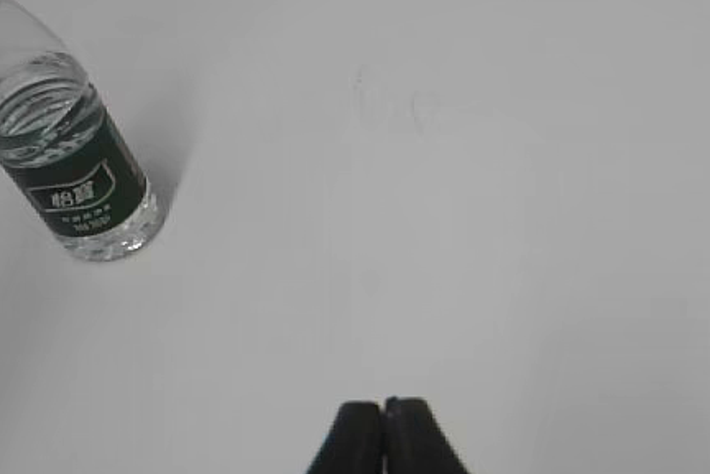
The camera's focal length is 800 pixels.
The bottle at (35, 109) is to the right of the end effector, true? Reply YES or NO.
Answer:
NO
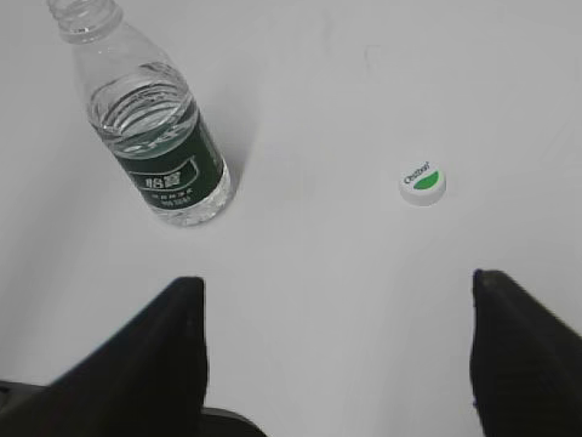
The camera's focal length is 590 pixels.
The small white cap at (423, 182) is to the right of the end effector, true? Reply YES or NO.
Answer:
YES
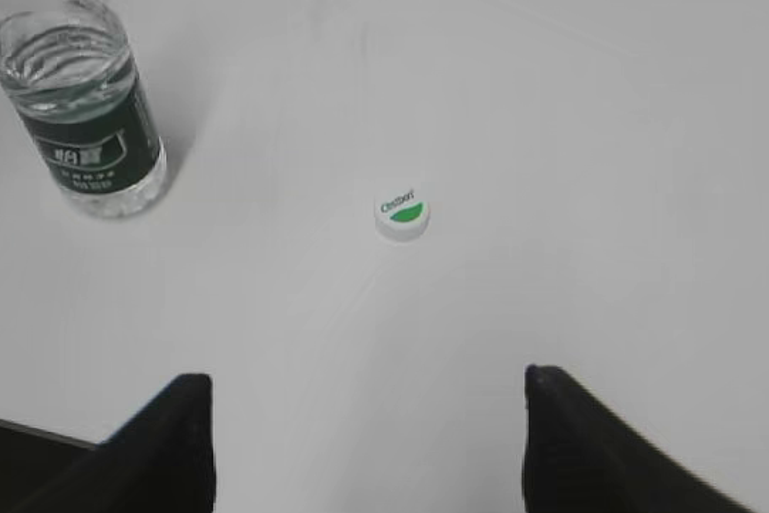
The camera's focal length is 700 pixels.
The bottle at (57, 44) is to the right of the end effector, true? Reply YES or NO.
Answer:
NO
